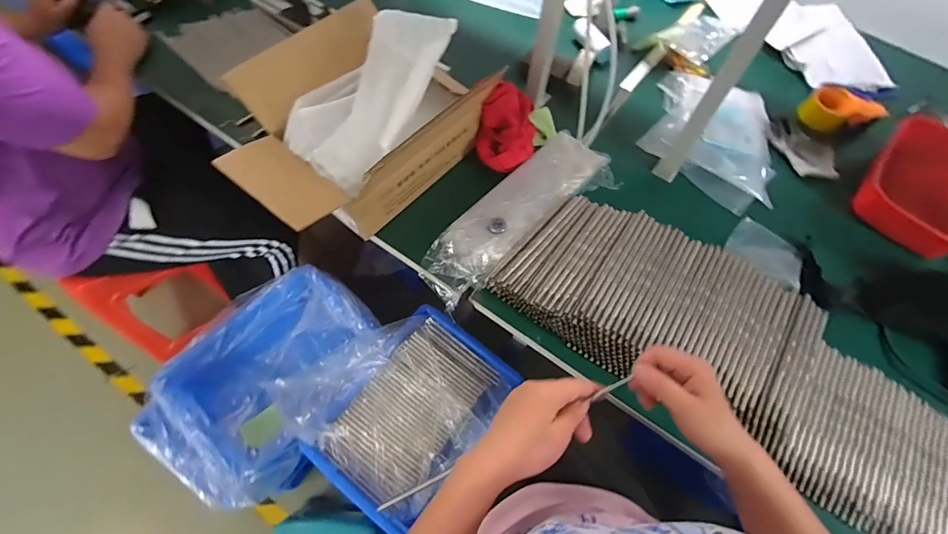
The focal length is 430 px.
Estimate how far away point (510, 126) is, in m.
0.727
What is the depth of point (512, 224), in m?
0.719
